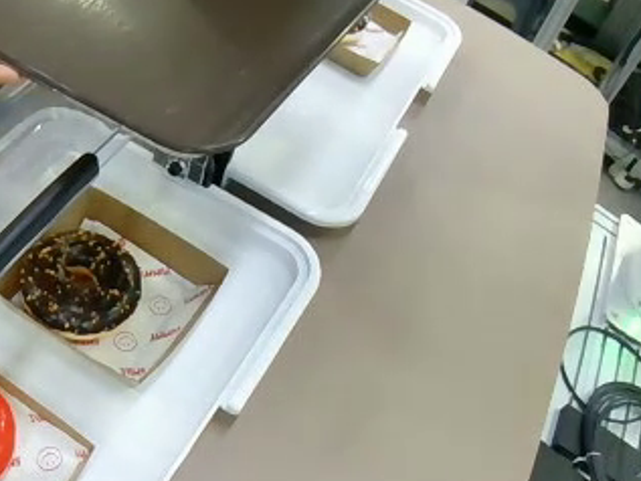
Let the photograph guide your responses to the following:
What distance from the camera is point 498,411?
627 mm

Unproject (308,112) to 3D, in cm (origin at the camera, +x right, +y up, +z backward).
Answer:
(-1.0, 13.5, -76.7)

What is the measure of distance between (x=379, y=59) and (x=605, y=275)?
464 millimetres

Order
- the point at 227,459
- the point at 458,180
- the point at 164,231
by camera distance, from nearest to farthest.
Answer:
the point at 227,459 < the point at 164,231 < the point at 458,180

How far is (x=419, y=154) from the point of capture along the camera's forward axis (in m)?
0.797

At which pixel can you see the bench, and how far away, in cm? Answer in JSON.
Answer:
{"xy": [352, 399], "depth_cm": 58.4}

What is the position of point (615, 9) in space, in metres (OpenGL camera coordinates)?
(1.193, 0.927, -2.680)

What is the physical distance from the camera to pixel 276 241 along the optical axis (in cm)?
62.8

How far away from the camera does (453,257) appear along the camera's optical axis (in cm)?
71.9

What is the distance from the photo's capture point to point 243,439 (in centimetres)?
53.0

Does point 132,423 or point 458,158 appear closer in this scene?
point 132,423

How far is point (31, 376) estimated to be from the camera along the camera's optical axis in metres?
0.495

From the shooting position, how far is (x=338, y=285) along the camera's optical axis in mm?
649

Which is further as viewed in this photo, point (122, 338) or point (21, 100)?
point (21, 100)

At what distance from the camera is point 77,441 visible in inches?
18.55

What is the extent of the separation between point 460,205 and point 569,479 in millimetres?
328

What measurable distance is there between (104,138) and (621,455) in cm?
68.2

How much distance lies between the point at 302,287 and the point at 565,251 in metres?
0.342
